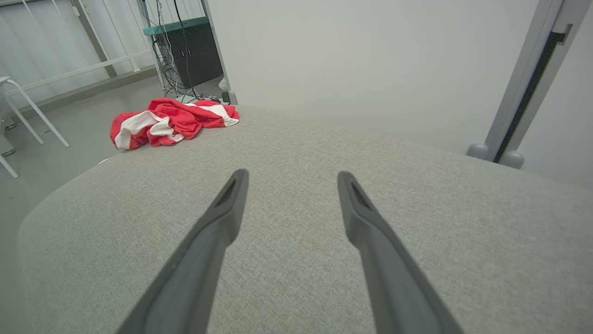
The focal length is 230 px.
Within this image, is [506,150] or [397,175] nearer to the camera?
[397,175]

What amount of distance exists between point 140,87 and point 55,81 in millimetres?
628

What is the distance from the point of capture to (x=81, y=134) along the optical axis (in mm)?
1470

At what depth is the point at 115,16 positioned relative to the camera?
207.4 cm

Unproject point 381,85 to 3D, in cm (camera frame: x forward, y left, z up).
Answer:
(61.6, -23.4, 21.4)

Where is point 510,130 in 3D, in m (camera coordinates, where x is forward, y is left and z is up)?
(0.490, -0.483, 0.075)

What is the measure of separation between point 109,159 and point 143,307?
517mm

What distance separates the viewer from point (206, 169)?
344mm

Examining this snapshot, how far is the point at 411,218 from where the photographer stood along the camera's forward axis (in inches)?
9.11

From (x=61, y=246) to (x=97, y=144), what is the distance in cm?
142.9

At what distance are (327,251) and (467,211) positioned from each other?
156 millimetres

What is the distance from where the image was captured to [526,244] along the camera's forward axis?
7.68 inches

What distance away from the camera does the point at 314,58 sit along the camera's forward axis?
0.705 meters

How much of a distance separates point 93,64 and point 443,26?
2761mm

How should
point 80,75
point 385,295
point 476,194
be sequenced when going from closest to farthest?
point 385,295
point 476,194
point 80,75

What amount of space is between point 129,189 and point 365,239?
37.5 cm

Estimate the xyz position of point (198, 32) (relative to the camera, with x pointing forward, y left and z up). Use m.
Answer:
(1.690, 0.730, 0.998)

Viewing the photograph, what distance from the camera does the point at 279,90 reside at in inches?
34.47

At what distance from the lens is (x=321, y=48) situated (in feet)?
2.207

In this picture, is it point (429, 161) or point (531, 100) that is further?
point (531, 100)

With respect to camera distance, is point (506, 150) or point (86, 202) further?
point (506, 150)

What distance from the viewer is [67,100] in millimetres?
1891

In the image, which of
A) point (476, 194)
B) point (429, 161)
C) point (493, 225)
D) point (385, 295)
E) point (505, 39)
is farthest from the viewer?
point (505, 39)
